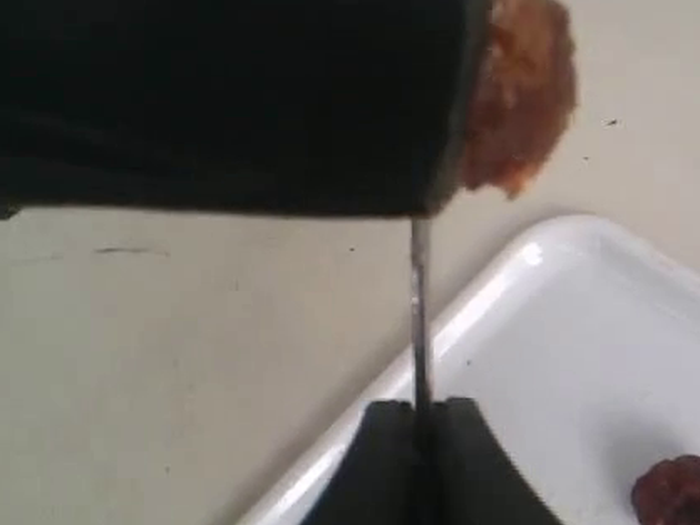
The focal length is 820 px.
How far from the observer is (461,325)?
0.31 m

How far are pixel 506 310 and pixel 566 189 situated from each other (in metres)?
0.06

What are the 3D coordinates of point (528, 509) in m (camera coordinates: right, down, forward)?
(0.018, 0.026, 0.086)

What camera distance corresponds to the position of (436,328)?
0.31 metres

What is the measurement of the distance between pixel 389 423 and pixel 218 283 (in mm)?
307

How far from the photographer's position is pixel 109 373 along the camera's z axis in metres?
0.41

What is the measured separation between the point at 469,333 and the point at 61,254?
0.28 metres

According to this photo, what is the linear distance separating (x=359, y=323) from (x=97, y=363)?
150 mm

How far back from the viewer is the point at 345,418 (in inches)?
12.22

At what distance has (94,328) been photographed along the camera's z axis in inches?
17.20

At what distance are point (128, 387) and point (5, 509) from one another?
0.250ft

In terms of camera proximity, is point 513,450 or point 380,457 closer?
point 380,457

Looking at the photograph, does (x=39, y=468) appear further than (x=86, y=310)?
No

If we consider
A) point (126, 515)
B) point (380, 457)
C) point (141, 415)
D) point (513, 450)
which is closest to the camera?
point (380, 457)

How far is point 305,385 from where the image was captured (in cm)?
34.2

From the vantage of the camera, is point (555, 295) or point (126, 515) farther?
point (126, 515)

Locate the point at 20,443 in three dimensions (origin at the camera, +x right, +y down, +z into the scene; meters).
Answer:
(-0.158, 0.087, 0.417)

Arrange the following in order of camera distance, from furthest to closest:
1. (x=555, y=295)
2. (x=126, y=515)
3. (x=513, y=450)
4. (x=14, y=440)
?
(x=14, y=440) > (x=126, y=515) > (x=555, y=295) > (x=513, y=450)

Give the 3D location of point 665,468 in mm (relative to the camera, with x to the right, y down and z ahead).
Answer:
(88, 58, 228)

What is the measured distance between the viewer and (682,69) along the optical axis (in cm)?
32.6

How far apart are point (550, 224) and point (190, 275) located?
0.19 metres

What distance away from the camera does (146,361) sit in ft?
1.32

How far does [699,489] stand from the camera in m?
0.22
